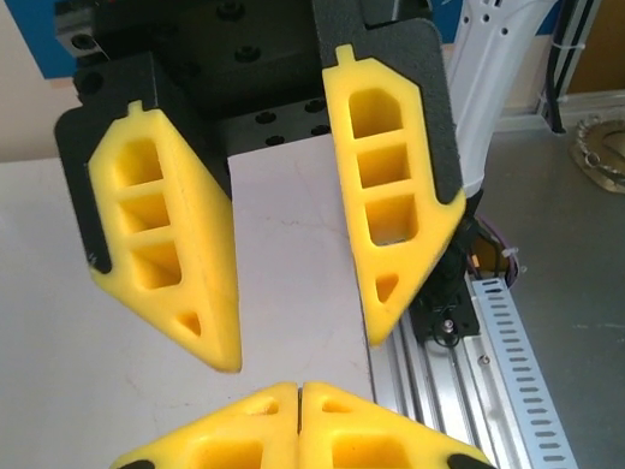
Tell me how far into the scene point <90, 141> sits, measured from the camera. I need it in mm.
about 106mm
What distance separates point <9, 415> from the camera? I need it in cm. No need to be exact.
about 49cm
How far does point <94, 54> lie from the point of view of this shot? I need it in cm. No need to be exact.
about 12cm
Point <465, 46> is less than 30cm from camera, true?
nope
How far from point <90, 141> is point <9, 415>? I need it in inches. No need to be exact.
about 20in
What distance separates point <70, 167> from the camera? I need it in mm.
about 106mm
